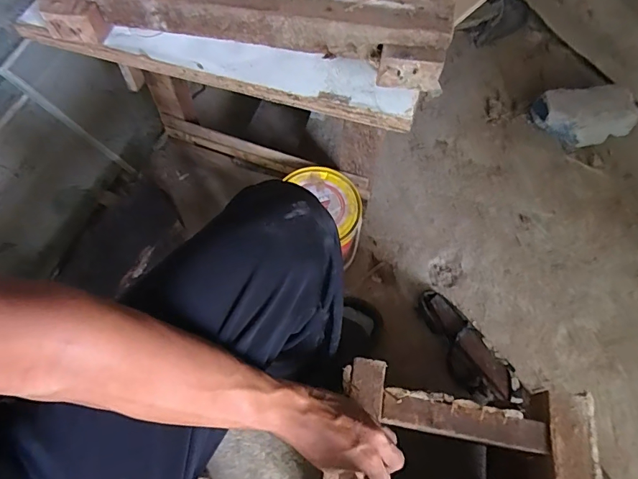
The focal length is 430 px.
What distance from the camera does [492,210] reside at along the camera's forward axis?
2.955ft

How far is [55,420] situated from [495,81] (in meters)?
1.062

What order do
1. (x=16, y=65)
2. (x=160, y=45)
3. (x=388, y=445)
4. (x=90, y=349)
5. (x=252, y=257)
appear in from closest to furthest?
(x=90, y=349) < (x=252, y=257) < (x=388, y=445) < (x=160, y=45) < (x=16, y=65)

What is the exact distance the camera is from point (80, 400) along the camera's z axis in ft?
0.849

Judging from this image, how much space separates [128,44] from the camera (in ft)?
1.509

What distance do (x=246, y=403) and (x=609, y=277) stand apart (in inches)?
31.67

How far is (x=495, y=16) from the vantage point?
3.409 feet

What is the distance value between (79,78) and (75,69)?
0.017m

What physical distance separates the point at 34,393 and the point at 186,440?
6.52 inches

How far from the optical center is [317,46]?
15.67 inches

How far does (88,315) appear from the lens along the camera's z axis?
240 millimetres

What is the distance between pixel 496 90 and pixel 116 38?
86.2 centimetres

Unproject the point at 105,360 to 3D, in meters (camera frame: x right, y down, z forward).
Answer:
(-0.127, 0.071, 0.249)

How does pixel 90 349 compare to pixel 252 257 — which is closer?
pixel 90 349

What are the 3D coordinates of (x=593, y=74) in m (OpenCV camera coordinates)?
(0.607, -0.370, 0.983)

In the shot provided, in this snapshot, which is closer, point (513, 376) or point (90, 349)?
point (90, 349)

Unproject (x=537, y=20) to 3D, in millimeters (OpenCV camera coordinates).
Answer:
(538, -544, 1076)

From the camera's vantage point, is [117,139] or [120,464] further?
[117,139]

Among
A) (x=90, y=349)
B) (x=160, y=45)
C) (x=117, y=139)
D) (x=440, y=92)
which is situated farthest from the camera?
(x=440, y=92)

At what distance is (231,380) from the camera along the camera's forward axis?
1.092 ft

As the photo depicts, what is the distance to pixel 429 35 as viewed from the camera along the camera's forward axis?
372mm

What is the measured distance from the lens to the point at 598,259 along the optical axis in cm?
87.5

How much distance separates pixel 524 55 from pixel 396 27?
0.803 m
